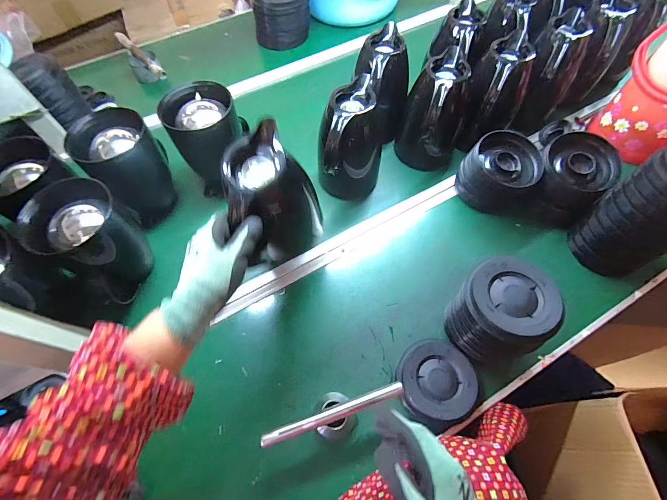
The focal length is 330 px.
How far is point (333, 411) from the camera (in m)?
0.432
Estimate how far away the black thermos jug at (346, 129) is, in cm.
62.0
